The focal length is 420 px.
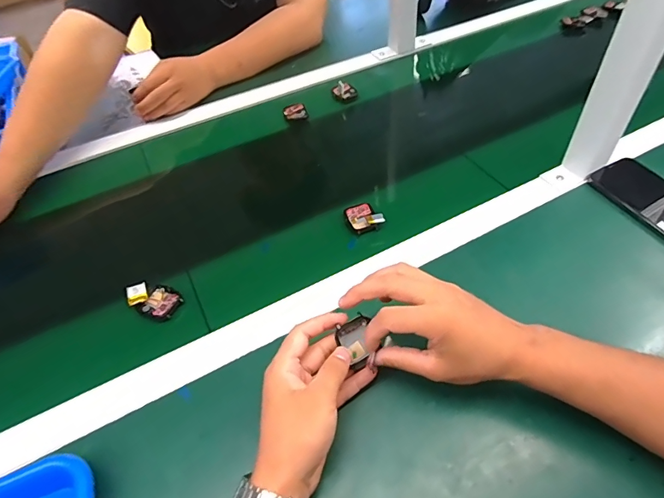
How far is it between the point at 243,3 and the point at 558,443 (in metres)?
0.881

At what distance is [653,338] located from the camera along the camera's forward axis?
399mm

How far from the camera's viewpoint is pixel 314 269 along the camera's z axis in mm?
514

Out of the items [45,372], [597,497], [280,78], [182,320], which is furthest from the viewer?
[45,372]

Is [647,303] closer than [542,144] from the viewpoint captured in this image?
Yes

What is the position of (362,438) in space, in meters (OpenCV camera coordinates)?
(0.027, 0.164, 0.364)

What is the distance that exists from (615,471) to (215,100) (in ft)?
2.436

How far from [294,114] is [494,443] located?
1.748ft

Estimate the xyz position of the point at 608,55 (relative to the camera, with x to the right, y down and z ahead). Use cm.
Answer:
(29.9, -20.9, 44.0)

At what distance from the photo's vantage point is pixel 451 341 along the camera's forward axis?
32.2 cm

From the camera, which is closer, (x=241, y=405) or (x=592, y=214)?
(x=241, y=405)

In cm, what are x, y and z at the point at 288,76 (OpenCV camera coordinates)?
(-8.1, -32.6, 80.2)

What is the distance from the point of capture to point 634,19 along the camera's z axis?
40.4 centimetres

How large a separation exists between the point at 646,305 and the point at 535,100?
67.5 centimetres

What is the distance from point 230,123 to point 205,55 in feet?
0.432

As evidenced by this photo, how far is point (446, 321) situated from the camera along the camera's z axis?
324mm

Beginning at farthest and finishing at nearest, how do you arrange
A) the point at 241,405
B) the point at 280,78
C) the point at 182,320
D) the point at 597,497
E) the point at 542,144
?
the point at 280,78 > the point at 542,144 > the point at 182,320 > the point at 241,405 > the point at 597,497

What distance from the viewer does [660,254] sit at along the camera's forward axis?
44.8cm

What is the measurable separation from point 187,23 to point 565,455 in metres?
0.904

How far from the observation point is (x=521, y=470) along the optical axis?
13.33 inches

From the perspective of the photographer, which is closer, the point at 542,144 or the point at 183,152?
the point at 542,144

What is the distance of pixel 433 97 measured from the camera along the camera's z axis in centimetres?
99.4

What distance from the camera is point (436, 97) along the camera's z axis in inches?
39.56
